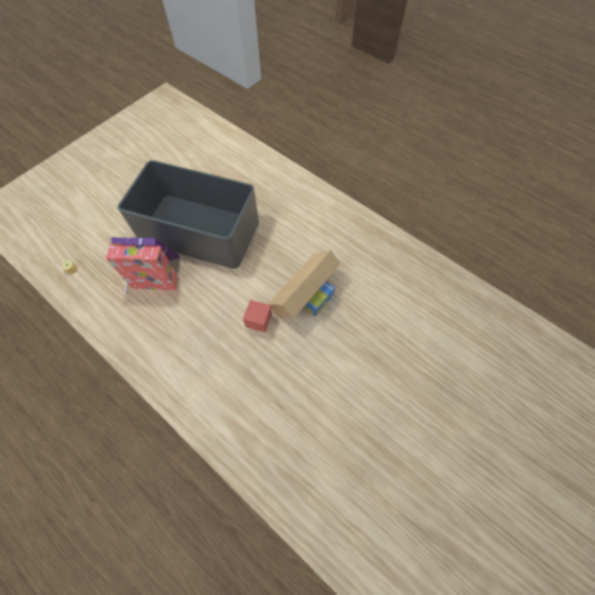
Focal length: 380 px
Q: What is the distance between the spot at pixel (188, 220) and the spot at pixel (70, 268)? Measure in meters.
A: 0.287
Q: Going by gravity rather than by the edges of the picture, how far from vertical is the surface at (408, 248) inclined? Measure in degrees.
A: 90
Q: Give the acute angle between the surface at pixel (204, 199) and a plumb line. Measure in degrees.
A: 1
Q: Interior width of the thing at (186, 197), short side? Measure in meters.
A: 0.146
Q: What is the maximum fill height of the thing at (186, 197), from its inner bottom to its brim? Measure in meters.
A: 0.115
